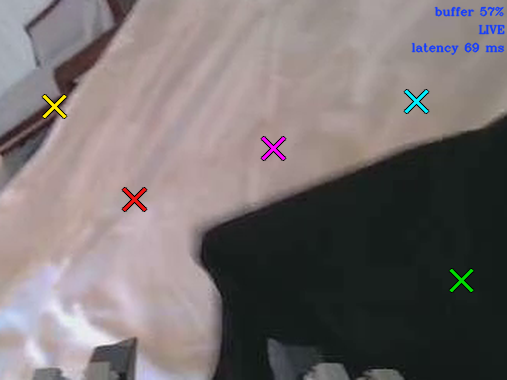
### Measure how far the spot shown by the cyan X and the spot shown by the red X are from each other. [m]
~0.271 m

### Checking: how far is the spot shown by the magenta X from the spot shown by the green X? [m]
~0.228 m

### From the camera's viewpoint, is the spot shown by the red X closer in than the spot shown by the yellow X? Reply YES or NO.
YES

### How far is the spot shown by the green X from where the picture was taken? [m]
~0.269 m

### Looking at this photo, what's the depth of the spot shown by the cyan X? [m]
~0.417 m

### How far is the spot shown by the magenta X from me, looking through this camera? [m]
~0.473 m

